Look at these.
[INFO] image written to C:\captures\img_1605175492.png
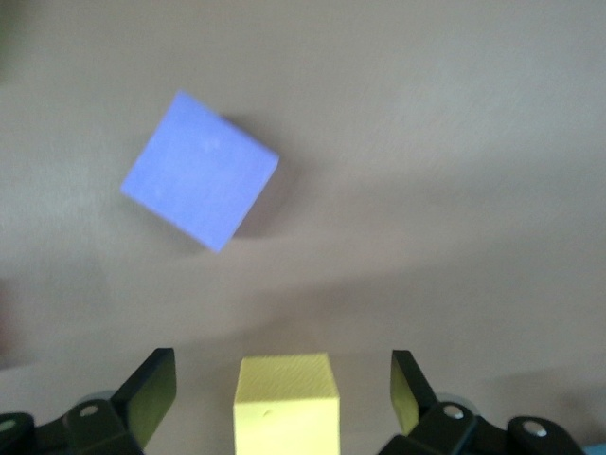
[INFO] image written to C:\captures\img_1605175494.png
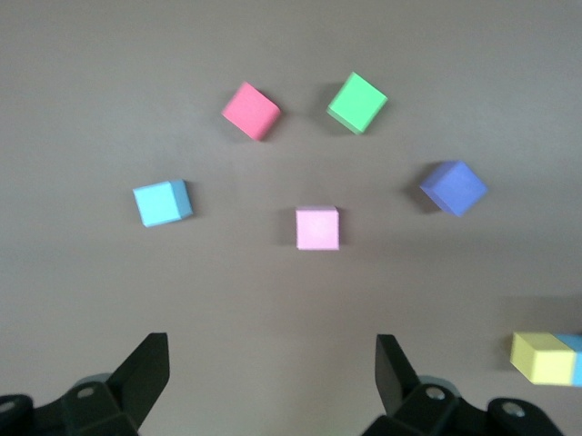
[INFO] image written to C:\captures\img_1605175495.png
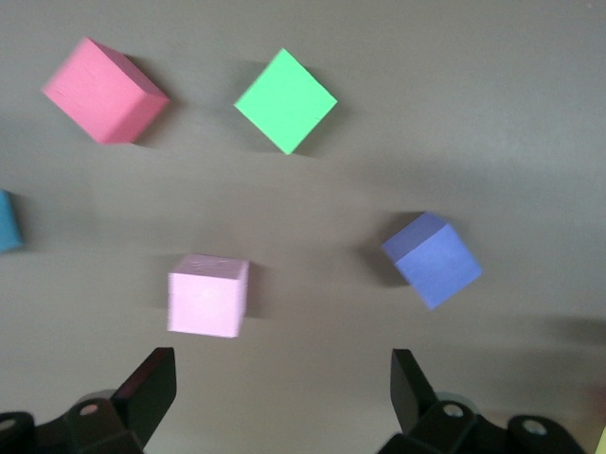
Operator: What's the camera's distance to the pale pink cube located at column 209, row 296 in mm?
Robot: Approx. 342 mm
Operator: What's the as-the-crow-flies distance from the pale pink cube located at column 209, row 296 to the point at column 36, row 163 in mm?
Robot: Approx. 226 mm
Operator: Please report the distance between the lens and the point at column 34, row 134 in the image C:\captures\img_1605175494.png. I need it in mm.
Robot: Approx. 590 mm
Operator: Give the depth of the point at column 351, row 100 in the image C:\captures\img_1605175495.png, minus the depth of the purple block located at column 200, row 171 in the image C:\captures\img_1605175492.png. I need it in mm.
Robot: 169 mm
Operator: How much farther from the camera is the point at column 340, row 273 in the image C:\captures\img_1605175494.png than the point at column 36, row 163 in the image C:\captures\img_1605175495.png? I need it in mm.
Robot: 249 mm
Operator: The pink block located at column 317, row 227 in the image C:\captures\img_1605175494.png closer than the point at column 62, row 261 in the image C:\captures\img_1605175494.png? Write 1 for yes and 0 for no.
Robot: 1
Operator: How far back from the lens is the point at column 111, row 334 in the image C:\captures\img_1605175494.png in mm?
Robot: Approx. 652 mm
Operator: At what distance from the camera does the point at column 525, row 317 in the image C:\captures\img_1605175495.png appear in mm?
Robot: Approx. 416 mm
